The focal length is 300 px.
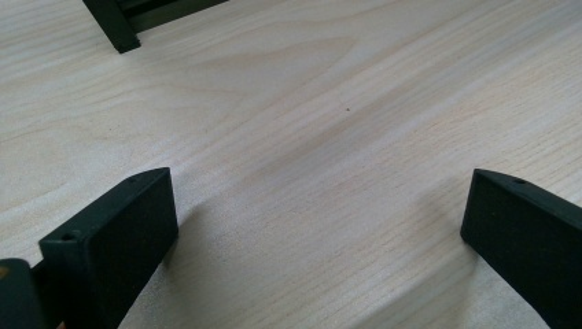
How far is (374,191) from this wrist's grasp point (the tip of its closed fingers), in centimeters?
6.2

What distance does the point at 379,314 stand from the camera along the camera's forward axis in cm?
13.6

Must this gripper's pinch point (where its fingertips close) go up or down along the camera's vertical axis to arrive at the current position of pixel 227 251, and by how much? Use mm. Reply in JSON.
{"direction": "down", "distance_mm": 36}

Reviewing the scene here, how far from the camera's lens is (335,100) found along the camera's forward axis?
19.4 centimetres

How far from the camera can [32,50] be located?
0.716 feet

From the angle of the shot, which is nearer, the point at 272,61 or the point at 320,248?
the point at 320,248

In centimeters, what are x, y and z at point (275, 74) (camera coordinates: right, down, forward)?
(-1.1, -6.2, 20.5)

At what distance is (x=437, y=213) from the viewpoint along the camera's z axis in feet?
0.519

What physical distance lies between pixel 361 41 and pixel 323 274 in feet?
0.548

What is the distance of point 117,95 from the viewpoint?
19.8 centimetres

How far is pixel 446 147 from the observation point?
0.176m

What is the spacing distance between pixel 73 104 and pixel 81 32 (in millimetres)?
74

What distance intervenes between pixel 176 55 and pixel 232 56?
1.62 inches

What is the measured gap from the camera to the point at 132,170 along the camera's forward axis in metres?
0.170

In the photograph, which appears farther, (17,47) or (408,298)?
(17,47)

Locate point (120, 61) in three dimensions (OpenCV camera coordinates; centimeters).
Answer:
(-12.3, -7.5, 21.3)

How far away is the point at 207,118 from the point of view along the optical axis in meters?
0.188

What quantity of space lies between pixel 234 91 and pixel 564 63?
0.755 feet

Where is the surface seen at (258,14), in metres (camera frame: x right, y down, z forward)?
(-0.026, -0.120, 0.236)

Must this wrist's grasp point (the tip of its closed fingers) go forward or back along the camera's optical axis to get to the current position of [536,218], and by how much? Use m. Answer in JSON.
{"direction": "back", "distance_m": 0.024}

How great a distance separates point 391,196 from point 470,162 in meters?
0.054

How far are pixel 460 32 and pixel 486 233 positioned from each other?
0.559 feet

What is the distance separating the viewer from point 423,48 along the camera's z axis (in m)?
0.215

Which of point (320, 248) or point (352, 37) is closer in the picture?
point (320, 248)

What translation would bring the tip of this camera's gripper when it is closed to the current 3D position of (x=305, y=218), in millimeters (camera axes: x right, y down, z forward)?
(-2, 21, 44)
